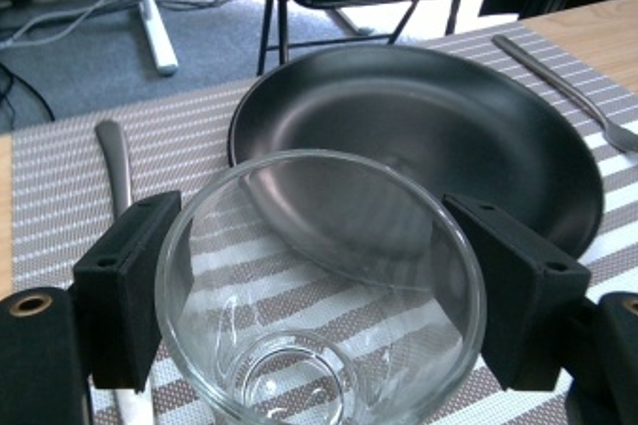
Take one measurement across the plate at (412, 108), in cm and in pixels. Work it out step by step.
Physical size ≈ 20.9 cm
Edges: (253, 85), (601, 180)
Apparent size = √((601 - 253)² + (180 - 85)²) = 361 px
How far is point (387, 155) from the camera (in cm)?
26.3
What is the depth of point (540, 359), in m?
0.07
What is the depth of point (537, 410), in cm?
17.5
